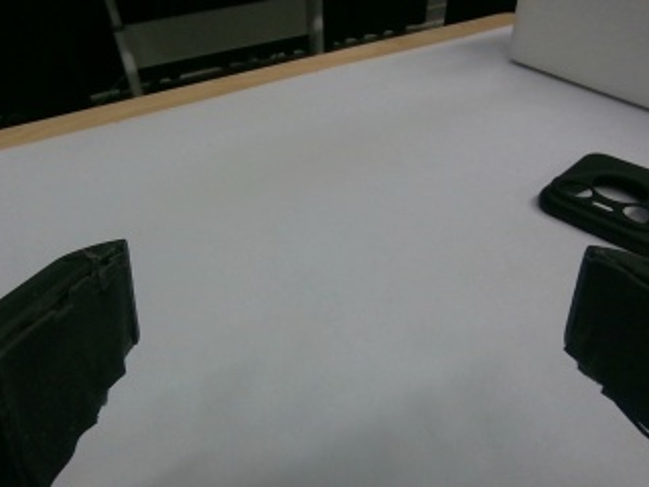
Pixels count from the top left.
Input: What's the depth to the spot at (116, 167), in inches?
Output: Approximately 12.2 in.
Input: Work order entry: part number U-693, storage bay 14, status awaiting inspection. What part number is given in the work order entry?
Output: U-693
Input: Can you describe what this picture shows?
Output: A robot gripper's two dark jaws frame a mostly empty white tabletop with a wooden edge, with a dark phone case lying at the right and part of a pale box-like object in the upper right corner.
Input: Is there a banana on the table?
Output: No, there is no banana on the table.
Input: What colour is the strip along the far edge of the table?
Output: The strip along the far edge is light brown, like wood.
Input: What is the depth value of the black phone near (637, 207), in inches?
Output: Approximately 9.8 in.
